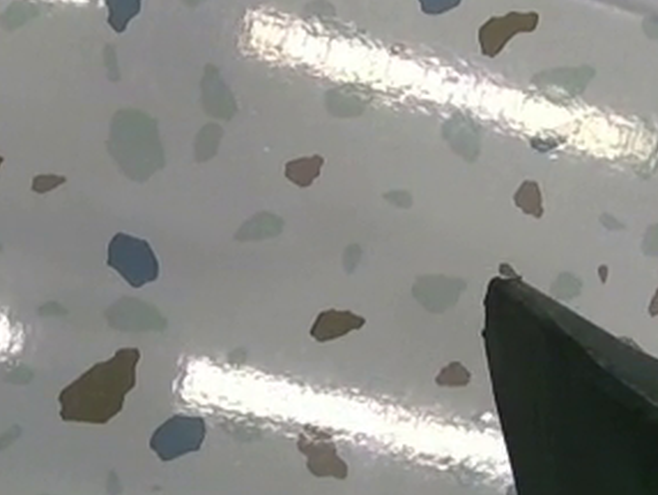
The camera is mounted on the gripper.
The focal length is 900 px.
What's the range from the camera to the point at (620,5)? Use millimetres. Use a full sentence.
The distance from the camera to the point at (620,5) is 261 mm.
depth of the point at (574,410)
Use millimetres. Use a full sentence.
The z-distance from the camera to the point at (574,410) is 111 mm.
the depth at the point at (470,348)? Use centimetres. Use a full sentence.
The range from the camera to the point at (470,348) is 26.8 cm.
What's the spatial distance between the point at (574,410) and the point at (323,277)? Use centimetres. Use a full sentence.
The vector from the point at (574,410) to the point at (323,277) has a length of 14.9 cm.
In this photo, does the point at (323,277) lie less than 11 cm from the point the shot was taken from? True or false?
false
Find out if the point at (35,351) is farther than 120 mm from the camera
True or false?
true
